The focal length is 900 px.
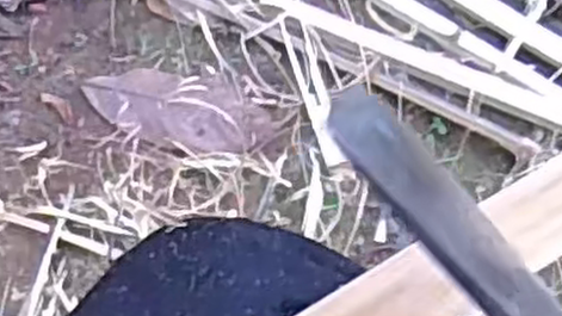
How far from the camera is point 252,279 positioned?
0.294 m

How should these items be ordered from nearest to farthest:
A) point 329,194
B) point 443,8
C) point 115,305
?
point 115,305 → point 329,194 → point 443,8

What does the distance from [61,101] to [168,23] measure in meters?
0.138

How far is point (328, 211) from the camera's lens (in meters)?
0.814

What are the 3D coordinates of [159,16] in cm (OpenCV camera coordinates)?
(-12.5, -14.6, 91.2)

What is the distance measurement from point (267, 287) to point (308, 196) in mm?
527

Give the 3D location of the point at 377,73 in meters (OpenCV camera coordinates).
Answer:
(0.092, -0.081, 0.863)

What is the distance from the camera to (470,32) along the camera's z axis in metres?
0.902

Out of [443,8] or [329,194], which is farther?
[443,8]

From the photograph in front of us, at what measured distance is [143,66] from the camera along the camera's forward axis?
2.878 ft

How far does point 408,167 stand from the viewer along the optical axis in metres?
0.187

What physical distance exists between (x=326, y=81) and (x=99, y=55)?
0.750ft

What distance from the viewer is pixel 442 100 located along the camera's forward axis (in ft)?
2.827

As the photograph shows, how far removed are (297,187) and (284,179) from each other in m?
0.014

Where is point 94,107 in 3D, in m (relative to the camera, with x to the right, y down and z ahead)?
(-0.178, -0.048, 0.846)

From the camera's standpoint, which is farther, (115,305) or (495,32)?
(495,32)

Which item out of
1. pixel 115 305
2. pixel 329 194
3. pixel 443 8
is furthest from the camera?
pixel 443 8

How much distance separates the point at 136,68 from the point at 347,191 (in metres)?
0.238

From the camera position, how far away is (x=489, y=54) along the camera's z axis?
894 millimetres

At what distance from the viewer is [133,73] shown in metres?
0.855

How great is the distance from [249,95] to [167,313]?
578 mm

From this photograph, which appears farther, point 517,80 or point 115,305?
point 517,80

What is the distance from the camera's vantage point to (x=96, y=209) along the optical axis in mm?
795
